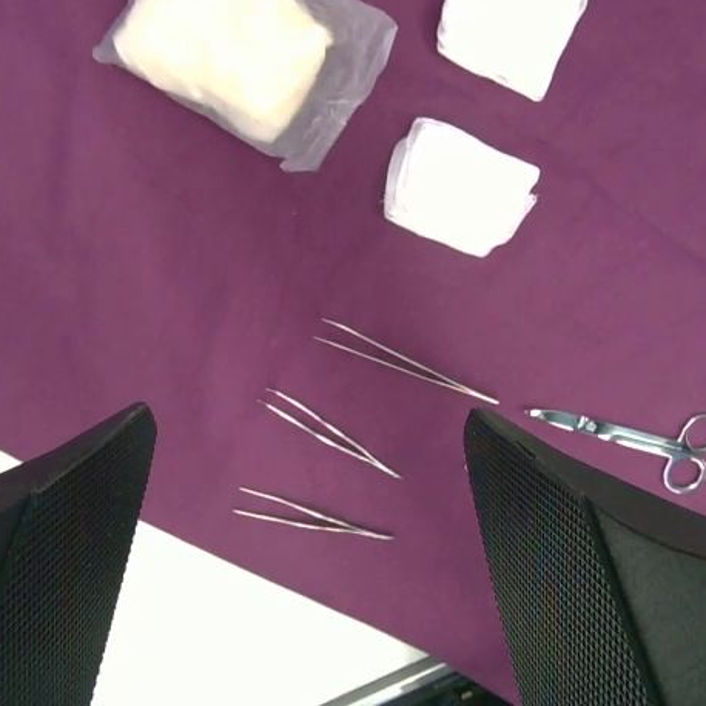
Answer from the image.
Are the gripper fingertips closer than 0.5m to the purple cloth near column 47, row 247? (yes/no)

Yes

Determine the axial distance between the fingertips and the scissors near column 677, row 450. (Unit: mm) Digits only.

115

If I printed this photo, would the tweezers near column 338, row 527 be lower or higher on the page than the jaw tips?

Lower

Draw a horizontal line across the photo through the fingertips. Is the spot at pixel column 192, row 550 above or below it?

Below

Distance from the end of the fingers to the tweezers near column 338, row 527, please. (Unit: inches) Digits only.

9.8

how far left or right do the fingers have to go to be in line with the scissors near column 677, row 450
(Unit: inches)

right 9.2

